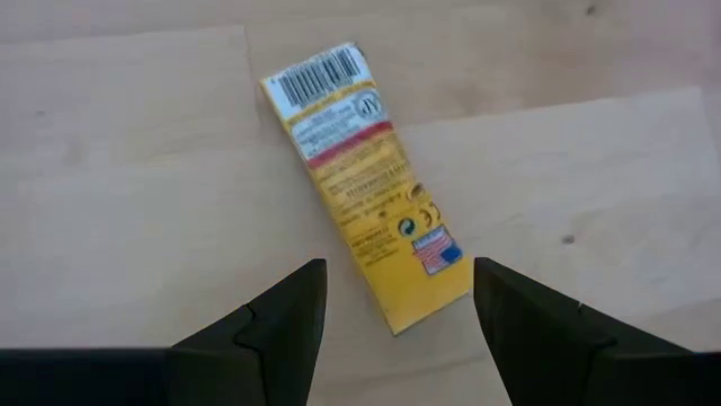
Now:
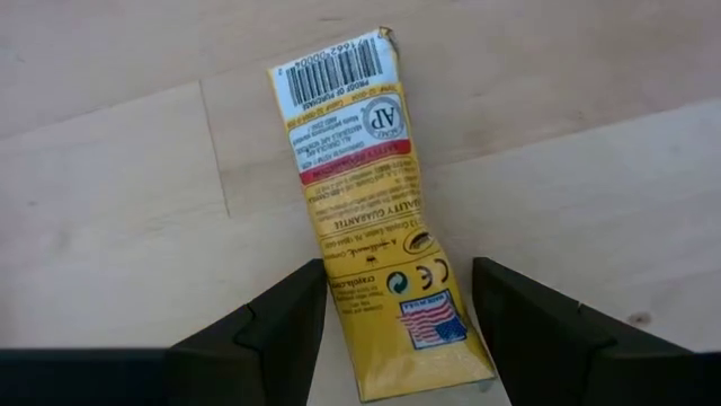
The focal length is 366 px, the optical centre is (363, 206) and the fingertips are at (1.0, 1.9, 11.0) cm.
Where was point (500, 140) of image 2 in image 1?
[465, 108]
